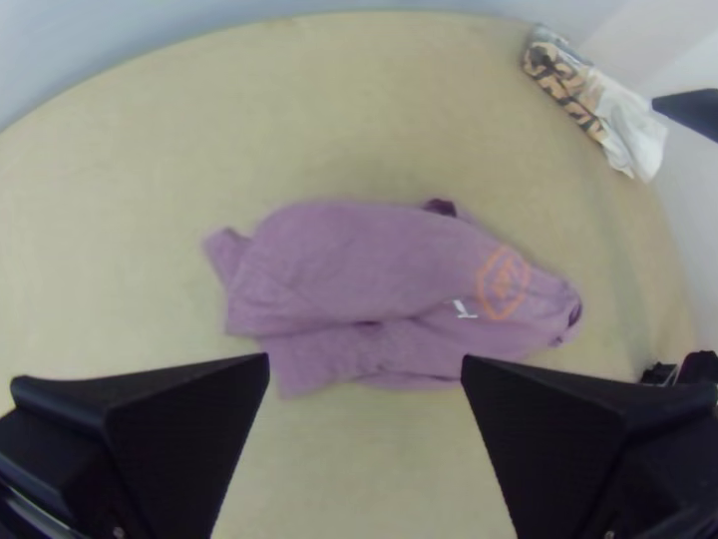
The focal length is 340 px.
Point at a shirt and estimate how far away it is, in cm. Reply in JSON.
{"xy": [358, 261], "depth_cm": 27.1}
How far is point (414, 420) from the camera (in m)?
0.306
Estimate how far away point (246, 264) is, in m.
0.276
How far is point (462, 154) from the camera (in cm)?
36.9
